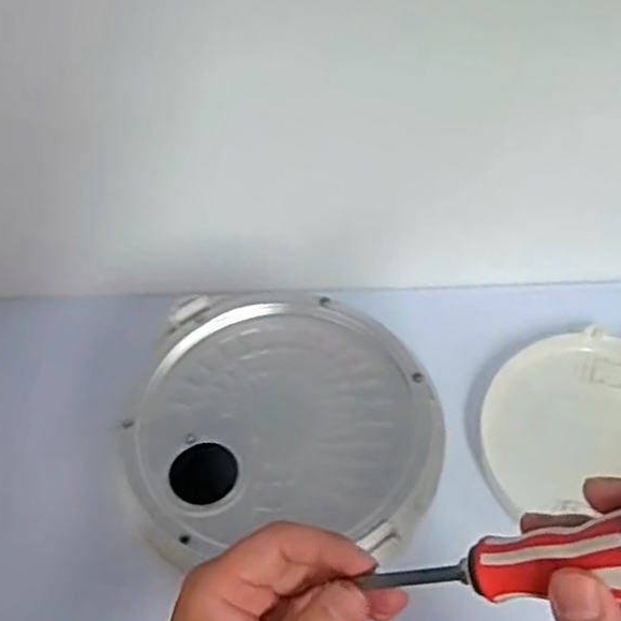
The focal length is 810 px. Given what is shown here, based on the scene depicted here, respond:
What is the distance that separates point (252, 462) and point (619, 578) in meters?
0.27

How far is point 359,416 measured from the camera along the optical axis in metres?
0.50

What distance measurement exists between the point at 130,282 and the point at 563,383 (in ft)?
1.48

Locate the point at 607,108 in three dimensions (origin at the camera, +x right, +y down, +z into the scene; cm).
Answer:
(29.1, -19.7, 78.4)

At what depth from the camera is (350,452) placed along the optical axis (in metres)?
0.49

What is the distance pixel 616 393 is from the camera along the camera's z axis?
71.9 cm

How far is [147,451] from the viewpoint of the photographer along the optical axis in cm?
49.5

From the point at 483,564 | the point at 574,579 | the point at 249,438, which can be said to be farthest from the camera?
the point at 249,438

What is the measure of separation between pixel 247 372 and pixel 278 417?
0.04m

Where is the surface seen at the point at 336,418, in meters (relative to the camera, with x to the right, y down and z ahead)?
(0.016, 0.068, 0.507)

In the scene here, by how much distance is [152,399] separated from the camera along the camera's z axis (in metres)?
0.51

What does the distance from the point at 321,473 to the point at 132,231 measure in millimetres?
454

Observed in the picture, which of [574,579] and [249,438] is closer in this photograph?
[574,579]

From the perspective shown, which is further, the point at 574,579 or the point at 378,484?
the point at 378,484

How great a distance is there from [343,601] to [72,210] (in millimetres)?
608

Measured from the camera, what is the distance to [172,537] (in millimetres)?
462

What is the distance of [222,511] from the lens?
1.556 feet

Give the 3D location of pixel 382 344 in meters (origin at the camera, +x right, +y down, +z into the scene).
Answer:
(0.047, 0.023, 0.528)

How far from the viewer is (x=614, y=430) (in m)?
0.69

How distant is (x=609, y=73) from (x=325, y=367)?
45.3 cm

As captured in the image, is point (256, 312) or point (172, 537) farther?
point (256, 312)

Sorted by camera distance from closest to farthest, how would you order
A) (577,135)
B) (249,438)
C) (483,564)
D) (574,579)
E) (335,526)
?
(574,579) < (483,564) < (335,526) < (249,438) < (577,135)

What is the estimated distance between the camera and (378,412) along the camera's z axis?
1.649 ft
